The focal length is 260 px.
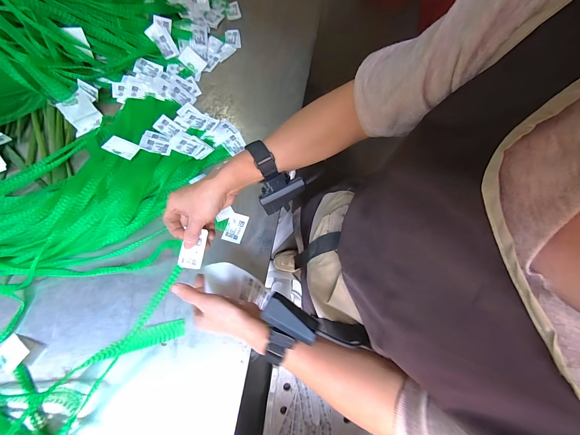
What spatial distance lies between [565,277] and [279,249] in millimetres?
1289

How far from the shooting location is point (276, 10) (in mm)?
800

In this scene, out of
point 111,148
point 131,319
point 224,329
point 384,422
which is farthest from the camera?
point 111,148

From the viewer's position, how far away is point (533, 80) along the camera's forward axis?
0.162 m

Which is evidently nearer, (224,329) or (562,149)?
(562,149)

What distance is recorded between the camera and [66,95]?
54.6cm

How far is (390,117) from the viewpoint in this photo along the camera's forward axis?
295 millimetres

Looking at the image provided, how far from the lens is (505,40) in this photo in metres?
0.179

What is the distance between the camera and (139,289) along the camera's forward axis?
1.604 feet

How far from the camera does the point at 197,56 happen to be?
66.5cm

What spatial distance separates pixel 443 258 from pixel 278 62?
2.355 ft

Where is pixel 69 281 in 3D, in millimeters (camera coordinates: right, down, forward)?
(-405, 118, 485)

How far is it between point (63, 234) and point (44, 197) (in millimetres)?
114

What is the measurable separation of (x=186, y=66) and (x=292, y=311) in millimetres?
653

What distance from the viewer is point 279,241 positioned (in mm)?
1417

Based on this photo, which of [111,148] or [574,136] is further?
[111,148]

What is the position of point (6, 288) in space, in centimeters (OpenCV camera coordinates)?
(-50.5, 12.7, 47.1)

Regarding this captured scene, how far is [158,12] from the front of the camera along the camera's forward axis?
0.646 meters

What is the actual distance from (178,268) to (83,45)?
1.815 ft

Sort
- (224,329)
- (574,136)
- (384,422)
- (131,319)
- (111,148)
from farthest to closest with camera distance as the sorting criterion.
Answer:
1. (111,148)
2. (131,319)
3. (224,329)
4. (384,422)
5. (574,136)

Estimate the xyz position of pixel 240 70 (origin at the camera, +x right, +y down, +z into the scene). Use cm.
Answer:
(-12.9, -38.1, 68.6)

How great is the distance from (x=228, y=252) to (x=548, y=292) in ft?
1.518
